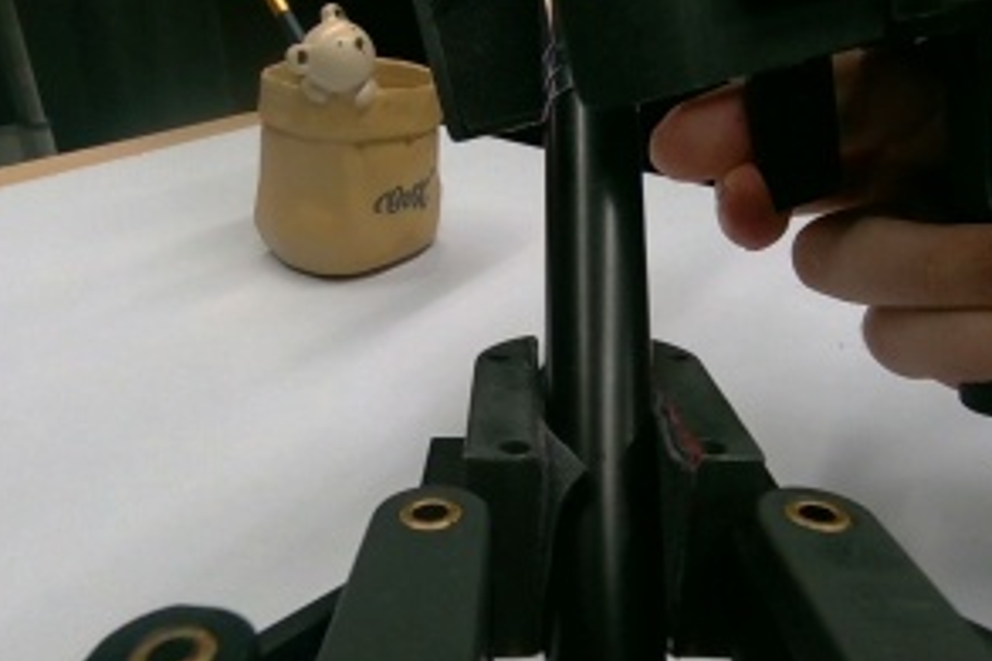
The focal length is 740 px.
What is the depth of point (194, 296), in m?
0.303
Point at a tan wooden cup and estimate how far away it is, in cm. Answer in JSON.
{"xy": [350, 188], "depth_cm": 29.8}
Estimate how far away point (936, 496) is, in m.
0.228
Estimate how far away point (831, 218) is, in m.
0.174
